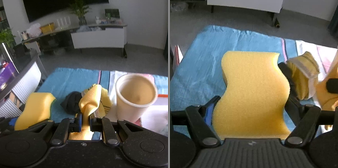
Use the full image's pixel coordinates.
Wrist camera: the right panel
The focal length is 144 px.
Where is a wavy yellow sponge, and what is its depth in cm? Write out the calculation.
Position in the image: (254, 80)
Edge pixels: (222, 95), (288, 95)
Size in pixels = 288 - 222 = 66 px
Physical size ~ 5.3 cm
Distance from the camera = focal length * physical size / size in pixels = 144 * 5.3 / 66 = 11.6 cm
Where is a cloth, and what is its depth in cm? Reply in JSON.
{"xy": [328, 96], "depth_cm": 15.2}
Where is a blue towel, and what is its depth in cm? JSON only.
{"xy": [207, 61], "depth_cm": 26.8}
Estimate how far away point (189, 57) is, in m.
0.266
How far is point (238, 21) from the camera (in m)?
1.129
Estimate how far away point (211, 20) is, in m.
1.072
